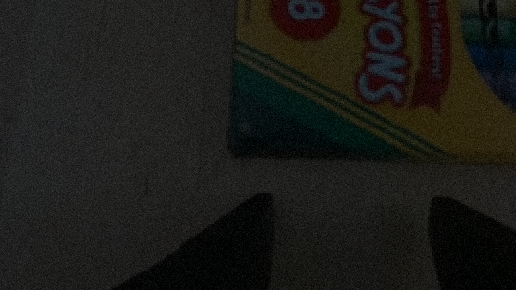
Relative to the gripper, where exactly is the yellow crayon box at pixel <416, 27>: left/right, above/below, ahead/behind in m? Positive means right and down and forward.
+0.018, -0.044, +0.022
